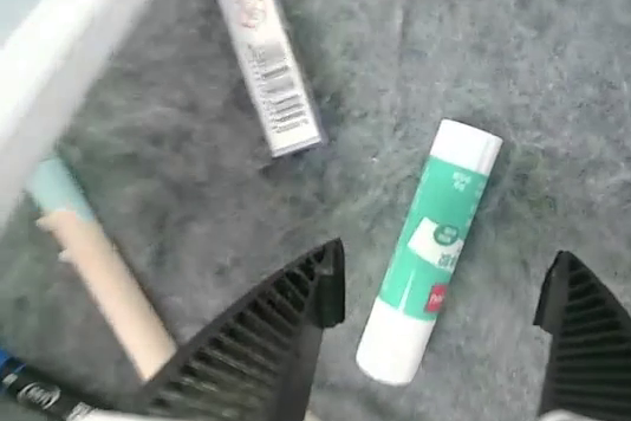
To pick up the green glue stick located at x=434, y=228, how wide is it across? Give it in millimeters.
about 20 millimeters
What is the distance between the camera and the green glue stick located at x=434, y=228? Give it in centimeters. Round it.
about 18 centimeters
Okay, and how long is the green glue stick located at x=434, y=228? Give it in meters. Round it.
about 0.09 meters
